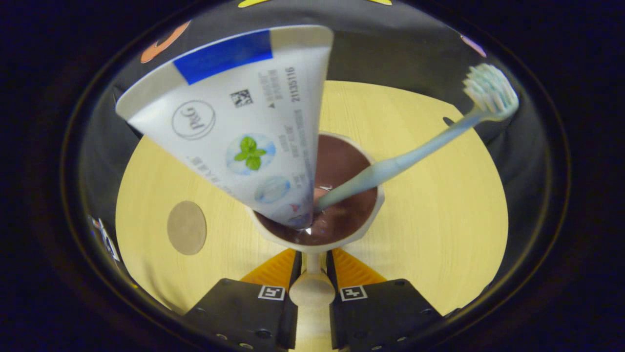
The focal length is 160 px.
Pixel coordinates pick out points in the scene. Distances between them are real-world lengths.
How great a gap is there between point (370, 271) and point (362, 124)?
225mm

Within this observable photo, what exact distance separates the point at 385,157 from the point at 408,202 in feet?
0.251

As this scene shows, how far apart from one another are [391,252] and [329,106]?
26.9cm

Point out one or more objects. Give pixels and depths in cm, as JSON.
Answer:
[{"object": "coaster", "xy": [186, 228], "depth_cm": 15.1}]

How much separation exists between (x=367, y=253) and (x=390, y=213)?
0.196ft

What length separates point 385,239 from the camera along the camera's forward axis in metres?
0.154

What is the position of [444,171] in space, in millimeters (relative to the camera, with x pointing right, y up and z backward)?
(211, 17, -188)

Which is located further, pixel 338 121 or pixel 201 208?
pixel 338 121

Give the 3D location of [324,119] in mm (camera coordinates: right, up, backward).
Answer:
(17, 111, -234)

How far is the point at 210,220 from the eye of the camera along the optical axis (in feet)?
0.521

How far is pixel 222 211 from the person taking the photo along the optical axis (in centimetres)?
16.4

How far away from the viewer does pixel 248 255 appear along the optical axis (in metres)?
0.144

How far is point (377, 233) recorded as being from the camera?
0.515 ft

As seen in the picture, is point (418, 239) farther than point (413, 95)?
No

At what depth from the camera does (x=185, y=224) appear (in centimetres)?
15.4

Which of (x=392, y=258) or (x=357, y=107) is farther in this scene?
(x=357, y=107)

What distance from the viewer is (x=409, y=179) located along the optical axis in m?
0.184

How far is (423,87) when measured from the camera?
0.271 m
